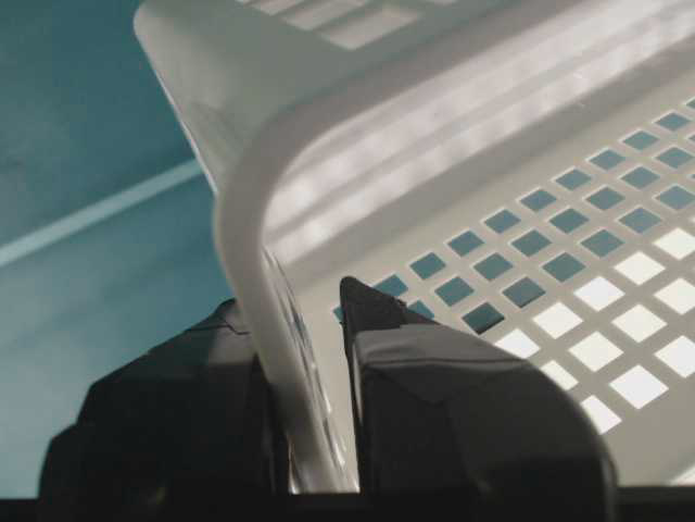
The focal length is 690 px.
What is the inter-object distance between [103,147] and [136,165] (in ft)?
0.094

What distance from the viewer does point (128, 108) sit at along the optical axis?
543 millimetres

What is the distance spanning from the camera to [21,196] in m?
0.534

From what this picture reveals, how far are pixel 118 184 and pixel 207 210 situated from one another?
77 millimetres

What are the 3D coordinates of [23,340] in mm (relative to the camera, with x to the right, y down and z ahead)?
(-257, 69, 568)

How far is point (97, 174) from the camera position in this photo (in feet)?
1.803

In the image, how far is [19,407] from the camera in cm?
58.3

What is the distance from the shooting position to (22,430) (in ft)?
1.934

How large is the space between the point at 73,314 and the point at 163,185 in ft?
0.434

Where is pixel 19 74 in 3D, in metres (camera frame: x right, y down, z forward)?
(-0.233, -0.134, 0.508)

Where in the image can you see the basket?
(489, 164)

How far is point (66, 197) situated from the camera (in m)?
0.546

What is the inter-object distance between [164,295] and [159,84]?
0.586 ft

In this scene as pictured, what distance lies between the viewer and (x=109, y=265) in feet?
1.888

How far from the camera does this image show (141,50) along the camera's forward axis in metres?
0.531
